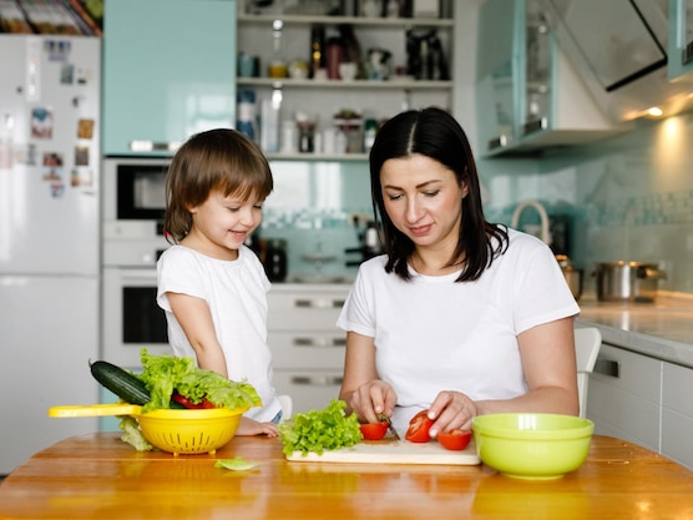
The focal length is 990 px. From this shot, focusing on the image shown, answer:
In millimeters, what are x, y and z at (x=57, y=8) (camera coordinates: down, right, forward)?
(-1145, -1312, 4518)

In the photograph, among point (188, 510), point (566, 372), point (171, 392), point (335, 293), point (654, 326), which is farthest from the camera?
point (335, 293)

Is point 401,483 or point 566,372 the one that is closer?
point 401,483

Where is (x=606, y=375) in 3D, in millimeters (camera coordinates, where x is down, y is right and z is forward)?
(311, 696, 2637)

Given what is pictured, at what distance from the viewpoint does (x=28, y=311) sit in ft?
14.5

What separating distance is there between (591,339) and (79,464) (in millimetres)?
1169

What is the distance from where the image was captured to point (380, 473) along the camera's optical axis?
1.36 m

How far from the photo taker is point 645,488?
128 cm

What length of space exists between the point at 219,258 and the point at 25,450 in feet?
9.20

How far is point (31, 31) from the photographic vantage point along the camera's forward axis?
4536mm

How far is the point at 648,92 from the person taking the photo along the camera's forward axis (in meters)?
3.13

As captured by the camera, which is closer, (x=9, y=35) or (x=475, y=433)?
(x=475, y=433)

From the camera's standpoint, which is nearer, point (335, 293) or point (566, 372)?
point (566, 372)

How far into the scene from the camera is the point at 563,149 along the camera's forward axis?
463cm

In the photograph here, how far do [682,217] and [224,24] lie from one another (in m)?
2.28

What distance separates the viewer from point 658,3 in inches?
106

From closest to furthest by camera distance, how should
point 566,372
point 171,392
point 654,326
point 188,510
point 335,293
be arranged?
point 188,510, point 171,392, point 566,372, point 654,326, point 335,293

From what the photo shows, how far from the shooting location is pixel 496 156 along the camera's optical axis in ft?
16.4

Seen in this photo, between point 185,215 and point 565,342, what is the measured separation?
0.79m

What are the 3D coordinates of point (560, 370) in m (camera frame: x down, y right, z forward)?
(0.20, 0.38, 1.77)

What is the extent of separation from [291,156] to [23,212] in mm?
1264

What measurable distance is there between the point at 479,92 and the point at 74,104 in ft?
6.26

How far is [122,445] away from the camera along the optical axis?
1.55 metres
